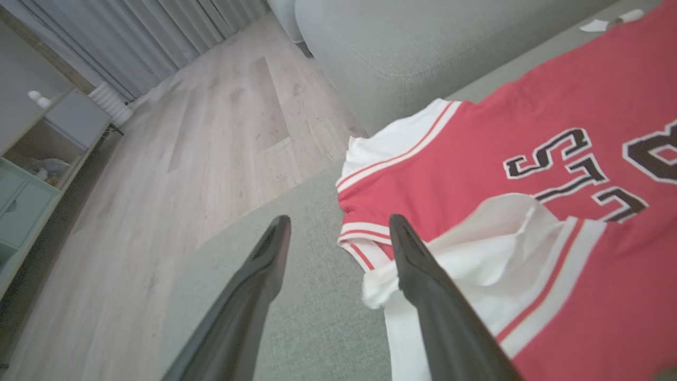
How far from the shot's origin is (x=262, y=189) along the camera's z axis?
0.967 m

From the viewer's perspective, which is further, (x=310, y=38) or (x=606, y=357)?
(x=310, y=38)

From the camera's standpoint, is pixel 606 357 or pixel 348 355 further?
pixel 348 355

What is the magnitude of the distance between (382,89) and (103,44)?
3.564 meters

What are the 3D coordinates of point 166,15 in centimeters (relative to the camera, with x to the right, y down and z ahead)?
(-177.2, -192.5, 255.8)

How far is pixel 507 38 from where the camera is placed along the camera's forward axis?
1.322ft

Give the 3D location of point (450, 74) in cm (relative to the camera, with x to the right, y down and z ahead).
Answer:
(18.4, -20.7, 41.6)

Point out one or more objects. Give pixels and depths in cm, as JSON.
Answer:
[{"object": "garment", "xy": [529, 116], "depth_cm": 22.5}, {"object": "grey curtain", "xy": [159, 32], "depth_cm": 262.7}]

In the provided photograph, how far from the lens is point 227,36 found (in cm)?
283.4

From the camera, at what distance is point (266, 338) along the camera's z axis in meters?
0.214

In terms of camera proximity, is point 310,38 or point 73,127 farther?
point 73,127

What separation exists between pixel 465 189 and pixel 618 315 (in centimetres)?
11.6

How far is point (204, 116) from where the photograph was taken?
5.455ft

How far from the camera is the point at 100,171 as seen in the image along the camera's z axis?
1.915 m

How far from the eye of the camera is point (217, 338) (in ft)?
0.198

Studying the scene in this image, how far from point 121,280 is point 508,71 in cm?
135.2

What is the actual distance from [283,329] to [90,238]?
5.557 feet

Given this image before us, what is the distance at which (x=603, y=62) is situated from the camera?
0.741 ft
